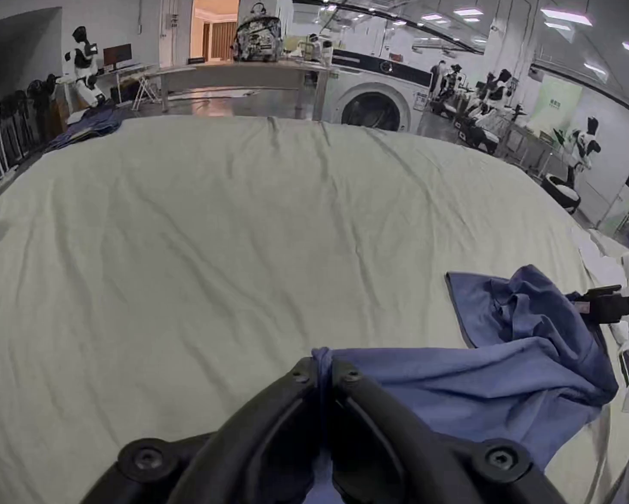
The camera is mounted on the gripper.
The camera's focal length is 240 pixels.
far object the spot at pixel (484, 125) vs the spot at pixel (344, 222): The spot at pixel (484, 125)
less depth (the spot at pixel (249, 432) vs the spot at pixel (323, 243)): The spot at pixel (249, 432)
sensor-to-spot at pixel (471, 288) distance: 11.4in
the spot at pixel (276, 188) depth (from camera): 15.4in
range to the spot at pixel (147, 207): 12.4in
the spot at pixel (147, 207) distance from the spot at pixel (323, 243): 10.7in
